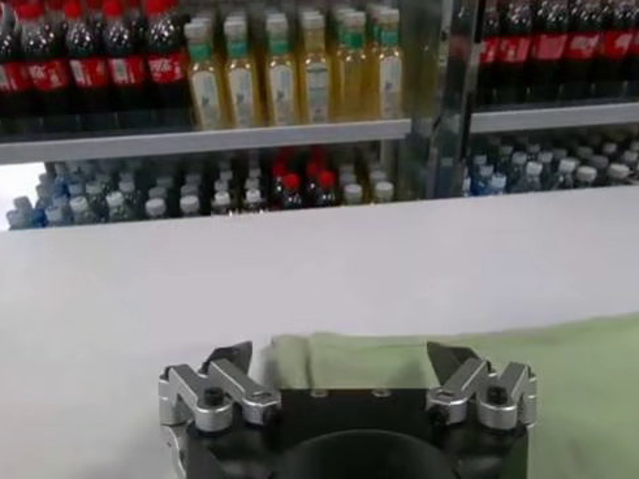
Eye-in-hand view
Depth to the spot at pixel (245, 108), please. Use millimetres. 856 millimetres
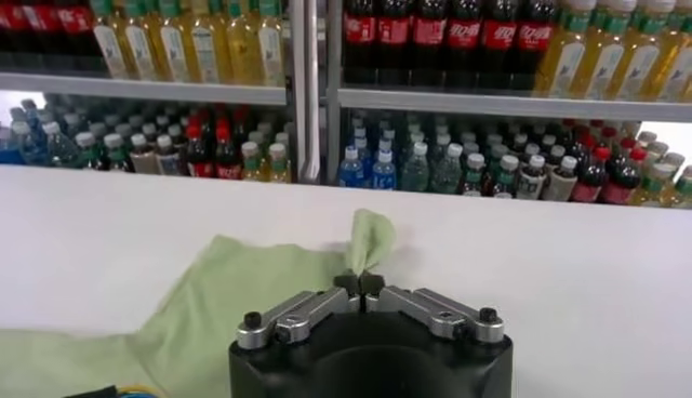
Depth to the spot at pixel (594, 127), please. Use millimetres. 821 millimetres
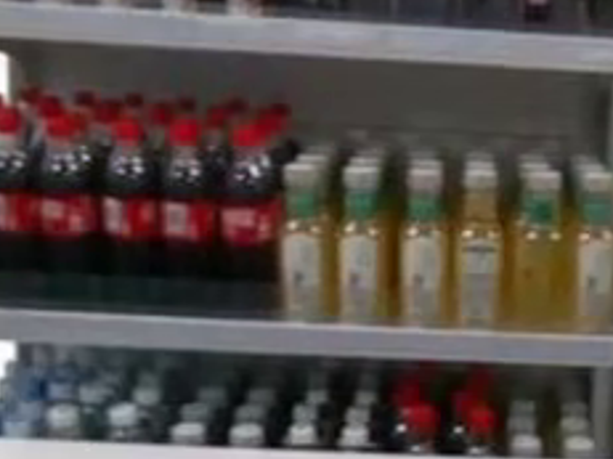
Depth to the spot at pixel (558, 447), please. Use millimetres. 1131 millimetres
